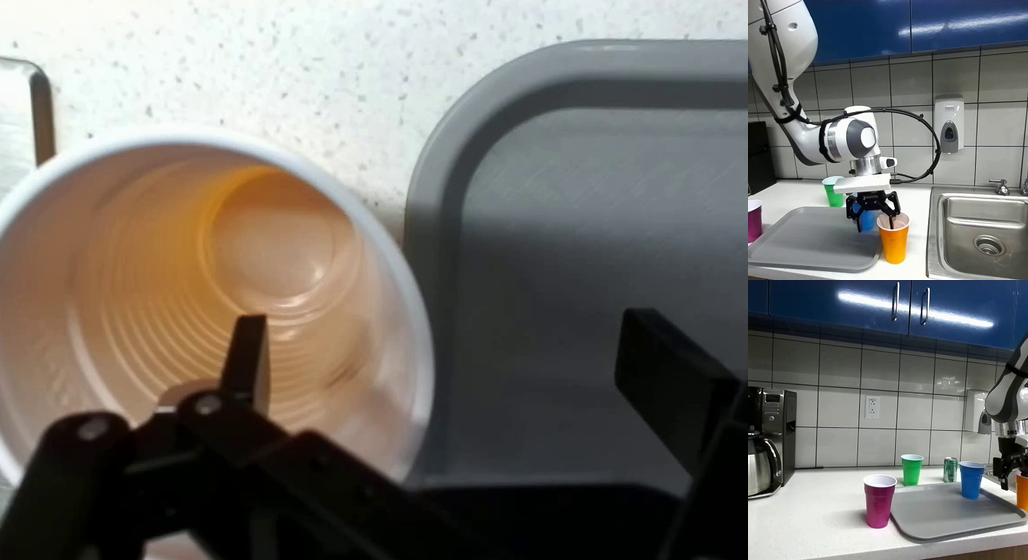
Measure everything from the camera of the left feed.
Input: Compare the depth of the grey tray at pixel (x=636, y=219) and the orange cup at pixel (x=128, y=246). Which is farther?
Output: grey tray
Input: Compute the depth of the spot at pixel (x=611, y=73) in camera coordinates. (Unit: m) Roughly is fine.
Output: 0.21
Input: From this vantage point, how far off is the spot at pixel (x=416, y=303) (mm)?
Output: 118
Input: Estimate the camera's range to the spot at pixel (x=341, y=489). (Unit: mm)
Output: 86
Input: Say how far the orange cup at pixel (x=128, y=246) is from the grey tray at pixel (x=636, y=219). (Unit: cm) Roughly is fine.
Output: 17
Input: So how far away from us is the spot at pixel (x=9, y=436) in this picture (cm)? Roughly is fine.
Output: 13
